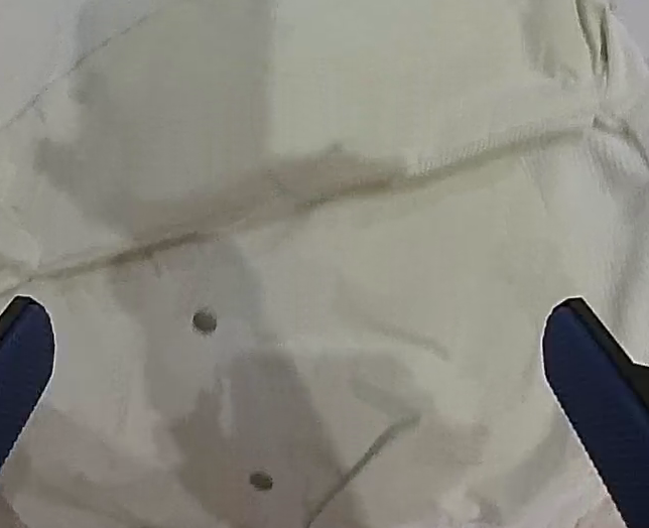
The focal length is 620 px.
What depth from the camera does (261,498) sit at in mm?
404

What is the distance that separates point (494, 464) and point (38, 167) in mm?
342

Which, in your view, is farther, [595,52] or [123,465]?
[123,465]

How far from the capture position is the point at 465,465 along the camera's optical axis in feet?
1.208

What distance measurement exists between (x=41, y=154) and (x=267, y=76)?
161mm

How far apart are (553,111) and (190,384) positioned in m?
0.271

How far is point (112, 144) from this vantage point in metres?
0.357

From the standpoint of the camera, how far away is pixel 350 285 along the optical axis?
353 mm

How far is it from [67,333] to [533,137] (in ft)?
1.059

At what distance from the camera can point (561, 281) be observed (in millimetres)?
326

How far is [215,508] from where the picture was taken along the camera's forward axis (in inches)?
16.36

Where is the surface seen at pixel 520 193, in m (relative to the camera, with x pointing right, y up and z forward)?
(0.103, 0.034, 0.318)

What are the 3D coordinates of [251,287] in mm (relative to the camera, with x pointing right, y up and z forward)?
(-42, -14, 366)

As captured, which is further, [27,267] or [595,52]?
[27,267]

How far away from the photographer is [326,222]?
1.130 ft

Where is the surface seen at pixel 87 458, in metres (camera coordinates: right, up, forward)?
(-0.171, -0.151, 0.427)

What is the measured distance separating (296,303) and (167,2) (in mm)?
189

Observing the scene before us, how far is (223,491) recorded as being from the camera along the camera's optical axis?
40.9 centimetres

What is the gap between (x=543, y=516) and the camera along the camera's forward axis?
0.376 meters

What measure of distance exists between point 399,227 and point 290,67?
4.10 inches
